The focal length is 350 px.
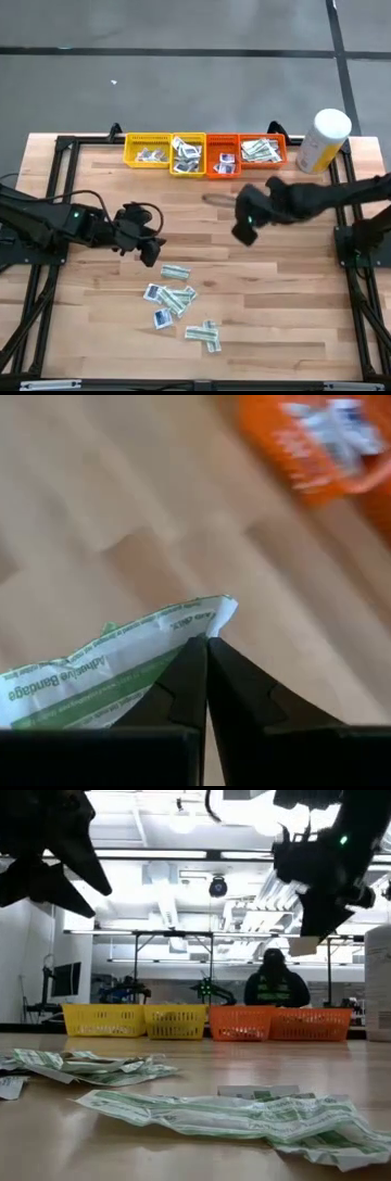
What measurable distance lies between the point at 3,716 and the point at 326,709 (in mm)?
213

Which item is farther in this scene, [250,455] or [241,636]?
[250,455]

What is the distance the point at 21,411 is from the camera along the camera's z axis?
0.234m

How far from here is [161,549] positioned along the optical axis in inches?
9.47

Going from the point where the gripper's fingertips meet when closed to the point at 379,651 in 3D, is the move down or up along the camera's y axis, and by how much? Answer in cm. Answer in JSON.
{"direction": "down", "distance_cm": 2.6}

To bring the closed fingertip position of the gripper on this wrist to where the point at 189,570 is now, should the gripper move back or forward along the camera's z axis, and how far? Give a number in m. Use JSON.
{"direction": "forward", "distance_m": 0.133}

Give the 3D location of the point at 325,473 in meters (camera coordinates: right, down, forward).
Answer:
(0.079, -0.072, 0.222)

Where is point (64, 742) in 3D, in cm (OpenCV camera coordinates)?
(-1.3, 1.5, 3.4)

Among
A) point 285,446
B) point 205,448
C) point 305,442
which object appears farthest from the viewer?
point 205,448

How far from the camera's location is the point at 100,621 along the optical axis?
0.223 metres

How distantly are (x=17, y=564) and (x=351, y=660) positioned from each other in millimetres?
237

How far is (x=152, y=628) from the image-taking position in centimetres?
11.2

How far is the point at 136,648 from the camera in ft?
0.361

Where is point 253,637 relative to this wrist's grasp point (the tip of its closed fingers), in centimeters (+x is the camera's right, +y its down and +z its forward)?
(3.6, 1.4, 13.6)

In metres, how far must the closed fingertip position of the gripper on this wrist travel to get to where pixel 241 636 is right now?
0.137

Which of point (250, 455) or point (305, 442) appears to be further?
point (250, 455)

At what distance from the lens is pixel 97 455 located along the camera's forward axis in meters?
0.242

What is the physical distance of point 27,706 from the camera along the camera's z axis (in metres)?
0.102

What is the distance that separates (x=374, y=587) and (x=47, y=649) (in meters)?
0.238

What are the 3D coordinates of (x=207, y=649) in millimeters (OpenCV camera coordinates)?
(3, 16, 96)

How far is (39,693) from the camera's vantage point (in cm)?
10.3

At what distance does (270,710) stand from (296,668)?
0.641 ft

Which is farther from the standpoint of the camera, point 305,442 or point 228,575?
point 228,575

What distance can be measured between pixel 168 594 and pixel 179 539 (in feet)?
0.128

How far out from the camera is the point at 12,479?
0.738 feet

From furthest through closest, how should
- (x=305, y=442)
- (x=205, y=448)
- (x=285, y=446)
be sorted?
(x=205, y=448) → (x=285, y=446) → (x=305, y=442)

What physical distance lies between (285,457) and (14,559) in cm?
19.4
